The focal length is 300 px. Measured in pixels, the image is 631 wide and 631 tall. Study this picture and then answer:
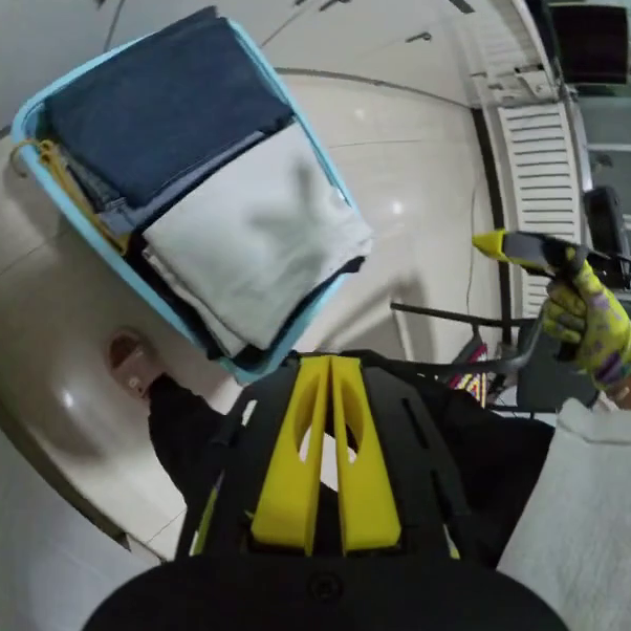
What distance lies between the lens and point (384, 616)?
0.109ft

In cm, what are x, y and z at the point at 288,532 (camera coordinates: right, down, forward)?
(-0.7, 5.0, 5.6)

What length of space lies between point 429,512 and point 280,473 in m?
0.040

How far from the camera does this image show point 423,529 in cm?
5.3

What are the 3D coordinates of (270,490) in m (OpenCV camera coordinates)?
(-0.012, 0.044, 0.066)

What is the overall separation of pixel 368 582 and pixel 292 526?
2.3 cm

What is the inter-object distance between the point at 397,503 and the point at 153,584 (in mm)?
60

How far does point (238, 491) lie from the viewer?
6.5cm

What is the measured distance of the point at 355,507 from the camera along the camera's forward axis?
61mm

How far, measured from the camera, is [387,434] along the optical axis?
81mm

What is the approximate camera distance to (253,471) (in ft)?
0.232

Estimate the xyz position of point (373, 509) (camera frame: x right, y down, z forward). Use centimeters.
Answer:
(1.4, 4.7, 6.0)

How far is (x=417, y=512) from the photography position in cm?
5.7

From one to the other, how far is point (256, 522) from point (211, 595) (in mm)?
22

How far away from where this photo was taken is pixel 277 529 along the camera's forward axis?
0.185ft

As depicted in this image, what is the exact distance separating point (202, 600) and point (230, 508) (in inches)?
0.98

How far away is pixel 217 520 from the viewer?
0.057m
